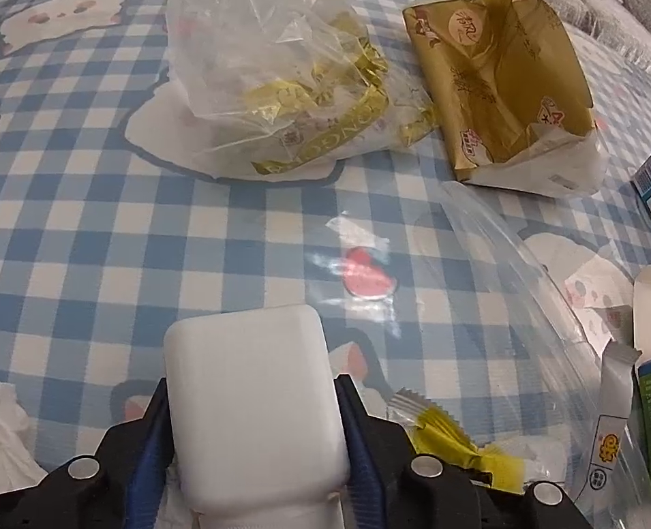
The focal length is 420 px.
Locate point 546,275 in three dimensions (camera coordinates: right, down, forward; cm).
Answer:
(11.0, 0.4, 18.7)

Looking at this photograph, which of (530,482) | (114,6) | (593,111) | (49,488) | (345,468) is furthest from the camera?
(114,6)

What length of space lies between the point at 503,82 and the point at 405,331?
169mm

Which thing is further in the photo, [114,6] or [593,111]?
[114,6]

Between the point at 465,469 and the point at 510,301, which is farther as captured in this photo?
the point at 510,301

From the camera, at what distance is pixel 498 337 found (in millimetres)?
163

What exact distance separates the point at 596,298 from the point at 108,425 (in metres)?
0.23

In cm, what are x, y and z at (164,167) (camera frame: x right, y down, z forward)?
(-6.7, -4.2, 16.5)

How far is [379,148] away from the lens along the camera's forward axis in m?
0.18

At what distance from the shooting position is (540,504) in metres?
0.07

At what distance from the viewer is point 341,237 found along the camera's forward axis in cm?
16.7

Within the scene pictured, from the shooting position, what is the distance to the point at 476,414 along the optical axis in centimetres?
14.4

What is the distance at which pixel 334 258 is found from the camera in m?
0.16

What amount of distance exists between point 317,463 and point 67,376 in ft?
0.29

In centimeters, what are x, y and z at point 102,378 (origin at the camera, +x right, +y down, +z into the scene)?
(-7.2, 3.7, 11.9)

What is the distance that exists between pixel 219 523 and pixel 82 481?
0.04 m

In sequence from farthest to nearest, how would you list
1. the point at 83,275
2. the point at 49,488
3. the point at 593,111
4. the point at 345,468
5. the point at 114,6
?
the point at 114,6 > the point at 593,111 > the point at 83,275 > the point at 345,468 > the point at 49,488

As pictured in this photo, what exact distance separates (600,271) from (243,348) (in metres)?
0.21

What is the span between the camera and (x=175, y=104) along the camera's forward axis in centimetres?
18.5

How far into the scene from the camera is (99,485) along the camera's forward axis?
2.49 inches

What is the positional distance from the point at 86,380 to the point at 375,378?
3.87 inches

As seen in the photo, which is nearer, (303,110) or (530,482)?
(530,482)

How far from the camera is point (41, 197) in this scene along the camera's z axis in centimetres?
14.5
